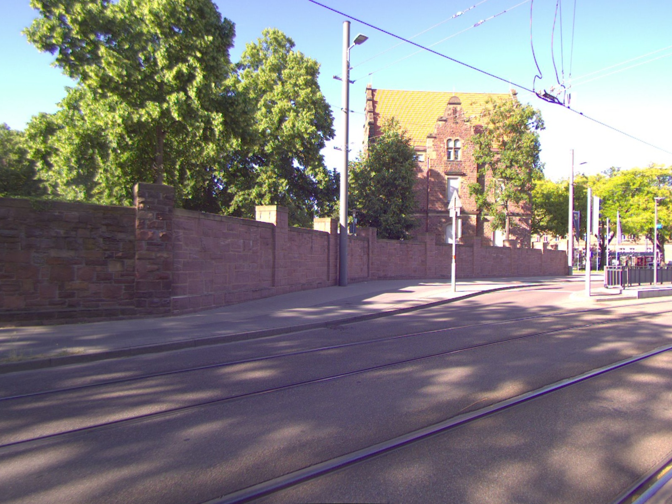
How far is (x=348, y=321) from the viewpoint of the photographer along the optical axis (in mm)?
9534

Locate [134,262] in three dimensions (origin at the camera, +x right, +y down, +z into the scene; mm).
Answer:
(-4241, 217, 8818)

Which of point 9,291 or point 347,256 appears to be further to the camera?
point 347,256

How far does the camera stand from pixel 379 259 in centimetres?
2193

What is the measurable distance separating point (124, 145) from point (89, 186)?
2633 millimetres

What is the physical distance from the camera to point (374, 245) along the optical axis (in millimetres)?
21748

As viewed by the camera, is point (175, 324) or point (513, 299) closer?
point (175, 324)

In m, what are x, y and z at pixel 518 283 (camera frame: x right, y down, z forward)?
(9.86, 1.64, 22.06)

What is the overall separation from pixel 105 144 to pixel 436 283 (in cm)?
1432

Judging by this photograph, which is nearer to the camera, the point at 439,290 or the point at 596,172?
the point at 439,290

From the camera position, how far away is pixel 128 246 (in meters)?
8.85

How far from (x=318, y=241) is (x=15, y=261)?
387 inches

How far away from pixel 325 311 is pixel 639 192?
2084 inches

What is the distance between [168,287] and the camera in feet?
30.2

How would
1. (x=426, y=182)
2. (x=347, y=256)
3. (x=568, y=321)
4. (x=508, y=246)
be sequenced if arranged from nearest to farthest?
(x=568, y=321) → (x=347, y=256) → (x=508, y=246) → (x=426, y=182)

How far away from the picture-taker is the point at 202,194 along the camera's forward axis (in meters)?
36.3

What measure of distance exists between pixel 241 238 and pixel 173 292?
275cm

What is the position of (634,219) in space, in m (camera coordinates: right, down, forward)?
(33.27, -3.52, 45.23)

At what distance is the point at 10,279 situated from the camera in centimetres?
783

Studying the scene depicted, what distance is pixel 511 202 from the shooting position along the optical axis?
3877 cm

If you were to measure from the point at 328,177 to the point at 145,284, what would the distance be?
82.1 feet

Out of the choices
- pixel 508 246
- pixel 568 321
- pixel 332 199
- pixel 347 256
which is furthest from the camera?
pixel 332 199

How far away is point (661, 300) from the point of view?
1472 cm
